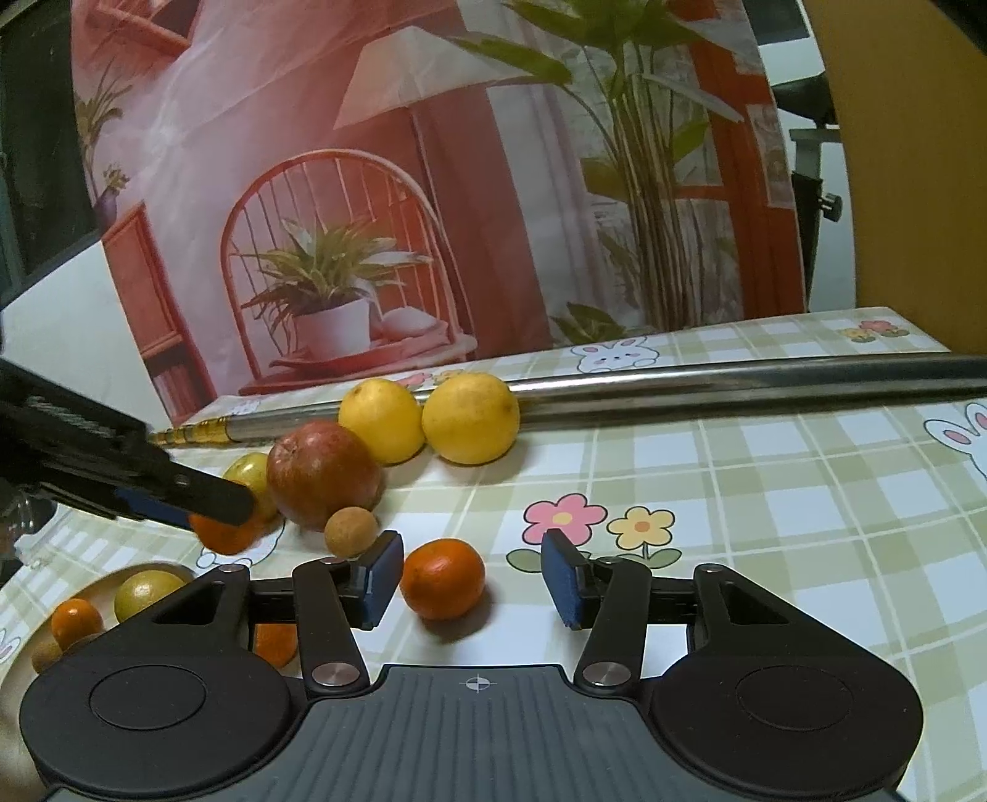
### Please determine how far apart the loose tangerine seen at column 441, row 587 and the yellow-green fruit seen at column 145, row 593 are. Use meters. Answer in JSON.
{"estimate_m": 0.147}

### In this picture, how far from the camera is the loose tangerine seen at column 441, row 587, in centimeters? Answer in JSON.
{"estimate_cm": 17.4}

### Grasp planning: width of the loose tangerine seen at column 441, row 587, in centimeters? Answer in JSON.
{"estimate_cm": 3.6}

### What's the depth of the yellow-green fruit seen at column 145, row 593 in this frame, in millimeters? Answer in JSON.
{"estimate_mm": 171}

